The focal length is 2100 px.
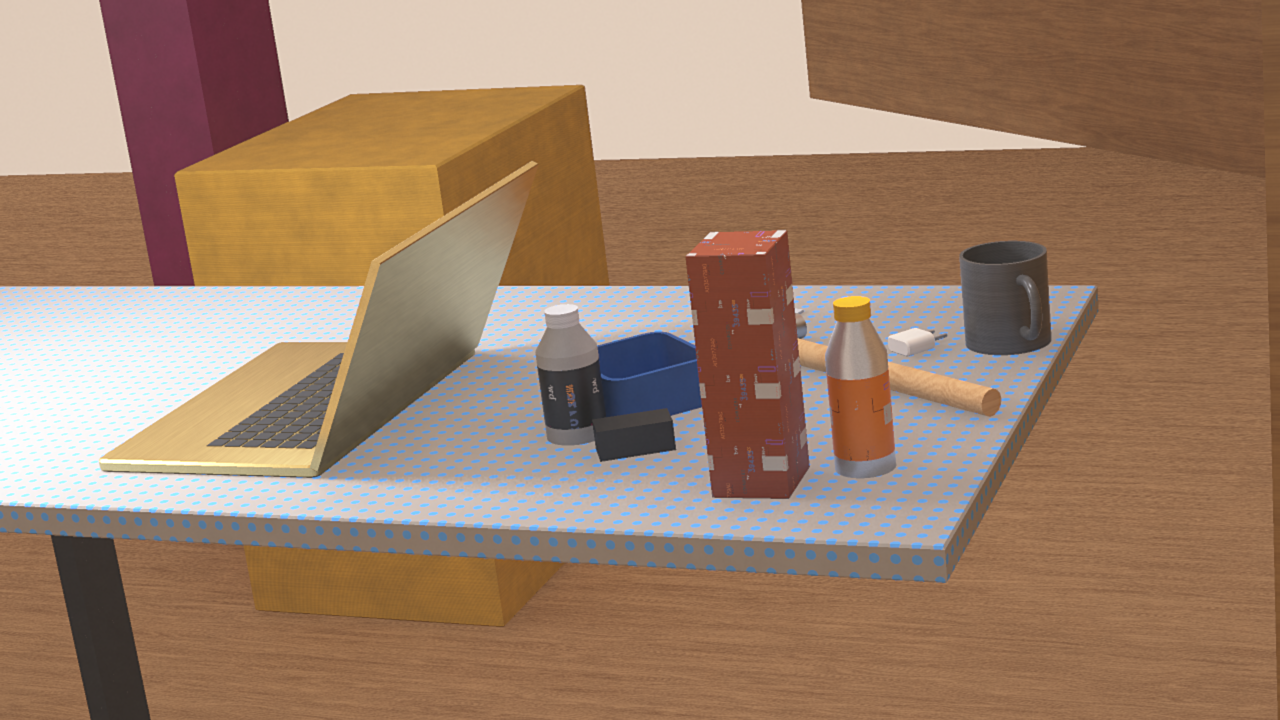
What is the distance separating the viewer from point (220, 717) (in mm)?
3283

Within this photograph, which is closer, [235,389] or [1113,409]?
[235,389]

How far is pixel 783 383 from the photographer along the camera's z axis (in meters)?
1.672

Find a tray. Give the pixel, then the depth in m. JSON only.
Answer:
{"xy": [652, 385], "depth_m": 1.894}

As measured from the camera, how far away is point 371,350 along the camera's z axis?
6.052ft

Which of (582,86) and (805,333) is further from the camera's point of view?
(582,86)

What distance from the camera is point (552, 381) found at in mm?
1851

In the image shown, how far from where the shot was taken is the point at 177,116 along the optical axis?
376.3 centimetres

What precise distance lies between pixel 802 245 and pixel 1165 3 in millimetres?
1258

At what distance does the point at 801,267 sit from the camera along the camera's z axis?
533.6 cm

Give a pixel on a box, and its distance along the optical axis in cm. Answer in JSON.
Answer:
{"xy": [748, 363], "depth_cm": 166.0}

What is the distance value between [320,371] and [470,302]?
0.588 ft

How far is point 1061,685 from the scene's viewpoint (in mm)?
3069

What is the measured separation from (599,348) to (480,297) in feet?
0.545

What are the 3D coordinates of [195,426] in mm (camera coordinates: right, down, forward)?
(-424, 63, 2000)

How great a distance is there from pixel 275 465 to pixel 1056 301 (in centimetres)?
79.3

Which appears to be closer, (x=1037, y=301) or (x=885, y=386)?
(x=885, y=386)

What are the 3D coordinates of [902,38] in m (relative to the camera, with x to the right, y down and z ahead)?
(0.856, -1.048, 6.842)

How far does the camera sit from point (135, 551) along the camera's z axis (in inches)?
157.28
